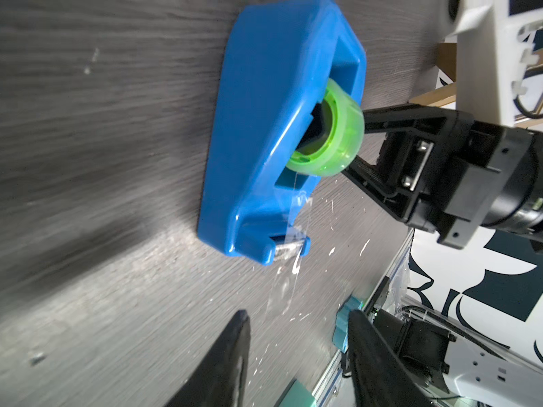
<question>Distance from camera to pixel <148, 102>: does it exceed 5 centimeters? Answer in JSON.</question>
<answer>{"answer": true}</answer>
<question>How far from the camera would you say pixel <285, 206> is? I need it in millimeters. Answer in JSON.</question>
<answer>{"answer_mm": 121}</answer>
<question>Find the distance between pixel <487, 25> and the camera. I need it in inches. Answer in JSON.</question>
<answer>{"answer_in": 4.1}</answer>
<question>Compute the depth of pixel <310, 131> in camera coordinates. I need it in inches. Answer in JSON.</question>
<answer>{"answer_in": 3.8}</answer>
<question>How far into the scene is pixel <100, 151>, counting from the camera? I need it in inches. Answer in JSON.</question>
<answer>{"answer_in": 3.5}</answer>
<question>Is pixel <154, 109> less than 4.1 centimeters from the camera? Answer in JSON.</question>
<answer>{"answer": false}</answer>
